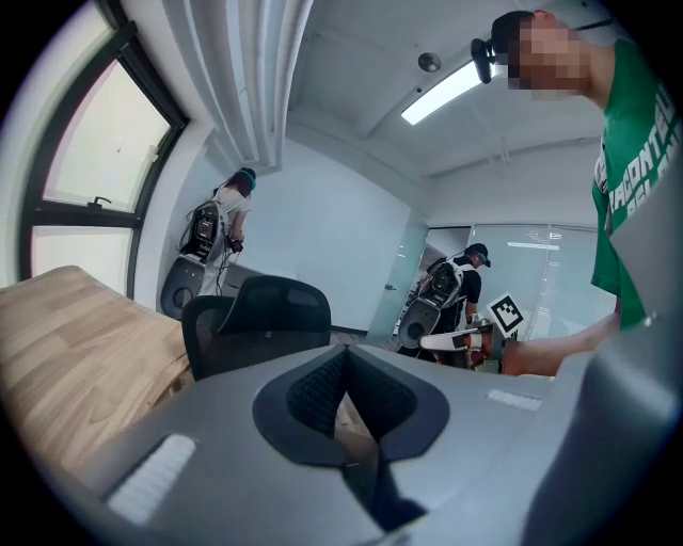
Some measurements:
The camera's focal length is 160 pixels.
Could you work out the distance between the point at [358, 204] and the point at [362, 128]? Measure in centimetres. 126
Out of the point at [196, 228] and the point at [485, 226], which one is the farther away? point at [485, 226]
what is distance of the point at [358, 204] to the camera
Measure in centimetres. 230
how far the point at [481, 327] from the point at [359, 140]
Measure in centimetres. 298
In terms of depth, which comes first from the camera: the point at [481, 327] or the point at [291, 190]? point at [481, 327]
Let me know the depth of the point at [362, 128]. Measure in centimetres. 202
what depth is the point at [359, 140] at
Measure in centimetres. 221
